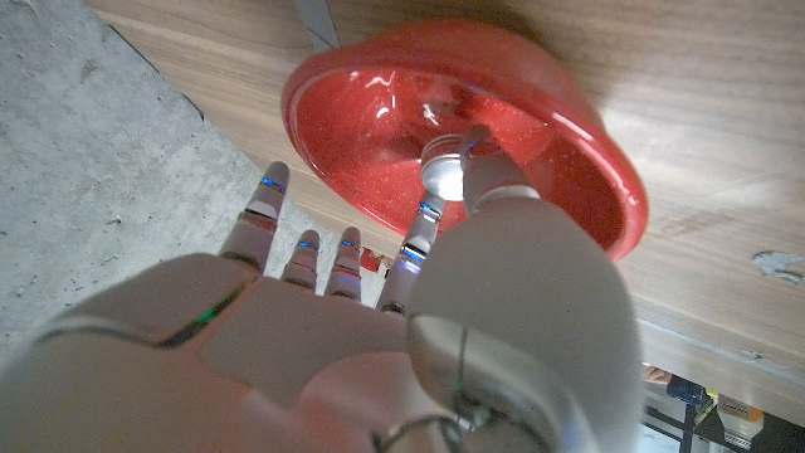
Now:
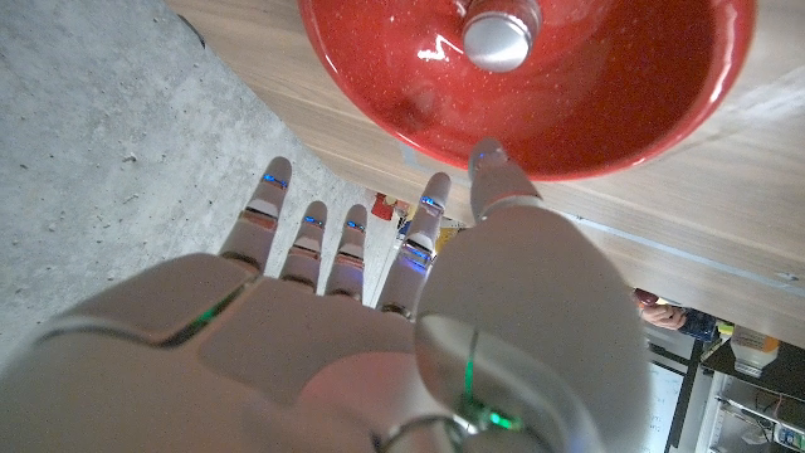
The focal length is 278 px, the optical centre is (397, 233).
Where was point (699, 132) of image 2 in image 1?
[648, 232]
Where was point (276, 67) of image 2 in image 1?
[269, 141]
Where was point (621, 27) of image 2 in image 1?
[565, 153]
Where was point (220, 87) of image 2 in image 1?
[215, 153]
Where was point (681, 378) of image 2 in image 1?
[677, 443]
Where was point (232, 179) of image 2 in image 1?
[217, 236]
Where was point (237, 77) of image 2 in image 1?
[232, 144]
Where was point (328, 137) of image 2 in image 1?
[317, 199]
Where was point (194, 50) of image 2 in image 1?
[193, 122]
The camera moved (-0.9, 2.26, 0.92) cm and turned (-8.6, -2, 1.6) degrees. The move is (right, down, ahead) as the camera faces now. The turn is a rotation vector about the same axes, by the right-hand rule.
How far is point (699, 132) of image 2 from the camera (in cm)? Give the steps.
In image 1: (648, 232)
Lens distortion: small, but non-square pixels can throw off triangulation
Depth by eye ≈ 16.3 cm
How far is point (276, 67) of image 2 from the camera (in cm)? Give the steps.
In image 1: (269, 141)
Lens distortion: small, but non-square pixels can throw off triangulation
Depth by eye ≈ 28.9 cm
